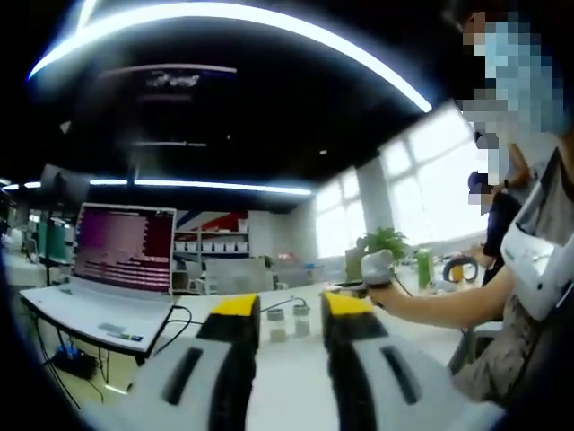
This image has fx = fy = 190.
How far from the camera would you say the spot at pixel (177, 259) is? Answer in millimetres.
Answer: 4329 mm
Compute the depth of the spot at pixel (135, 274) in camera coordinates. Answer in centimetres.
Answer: 31.6 cm
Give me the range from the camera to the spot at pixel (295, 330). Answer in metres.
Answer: 0.480 m
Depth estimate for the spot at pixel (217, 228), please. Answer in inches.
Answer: 201.8 in
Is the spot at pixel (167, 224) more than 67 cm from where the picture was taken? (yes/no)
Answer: No
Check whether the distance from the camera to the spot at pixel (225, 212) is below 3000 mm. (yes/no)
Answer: No
